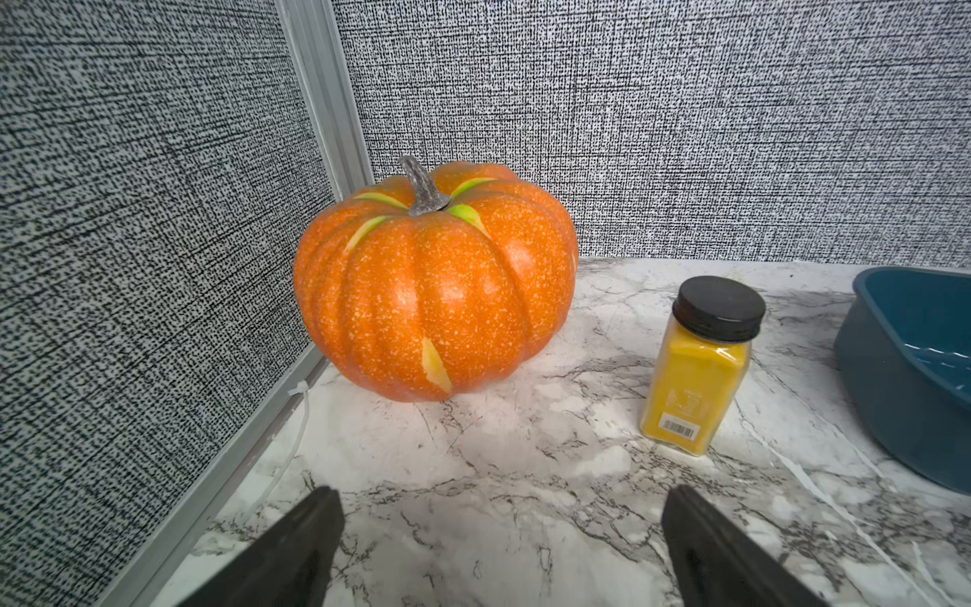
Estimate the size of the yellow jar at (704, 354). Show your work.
Physical size ≈ 10.6 cm
Opposite edges: (676, 446), (727, 279)
Size in the image = √((727 − 676)² + (446 − 279)²) = 175 px
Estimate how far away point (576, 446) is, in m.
0.237
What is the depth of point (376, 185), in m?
0.291
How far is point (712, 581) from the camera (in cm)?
7.7
